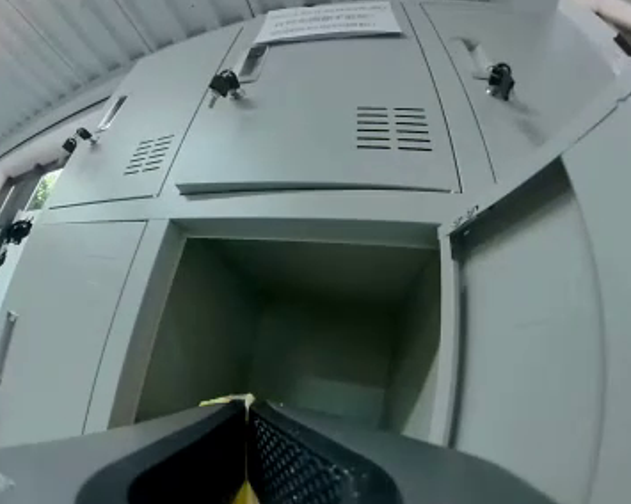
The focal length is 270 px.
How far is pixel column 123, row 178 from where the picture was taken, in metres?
0.284 m.
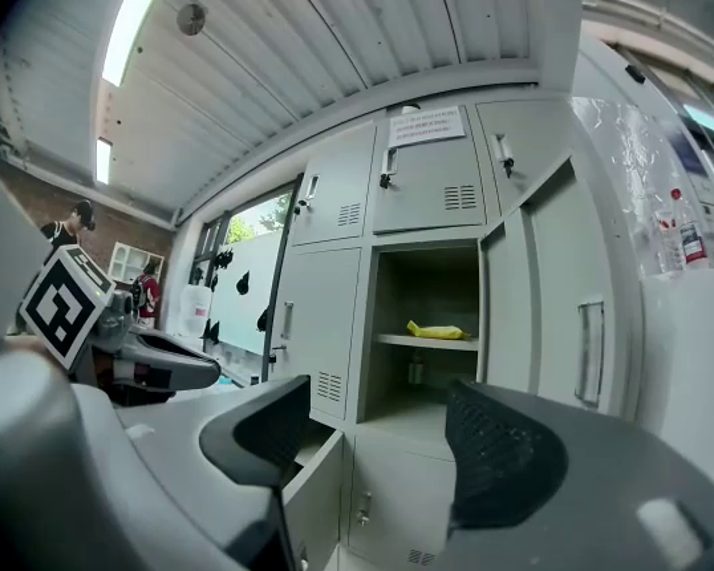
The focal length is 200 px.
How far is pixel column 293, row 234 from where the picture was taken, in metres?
0.635 m.
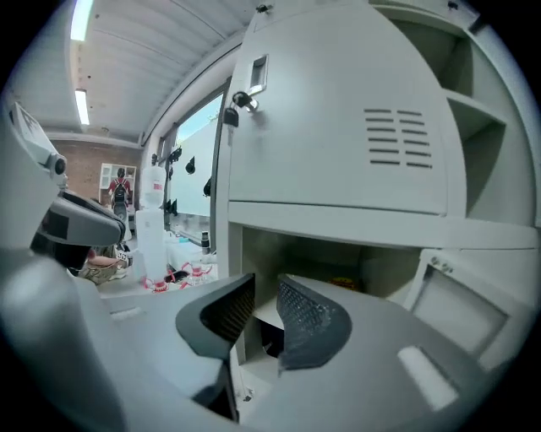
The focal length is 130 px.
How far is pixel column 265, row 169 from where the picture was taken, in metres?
0.149 m.
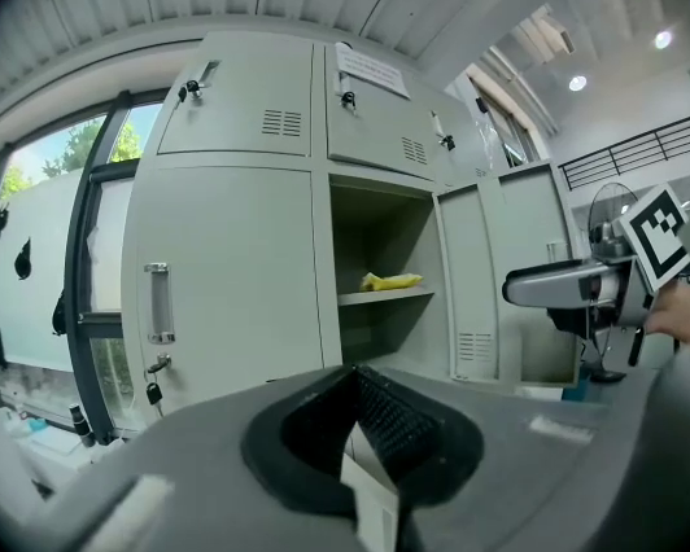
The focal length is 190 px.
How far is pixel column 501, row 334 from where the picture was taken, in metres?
0.304 m.
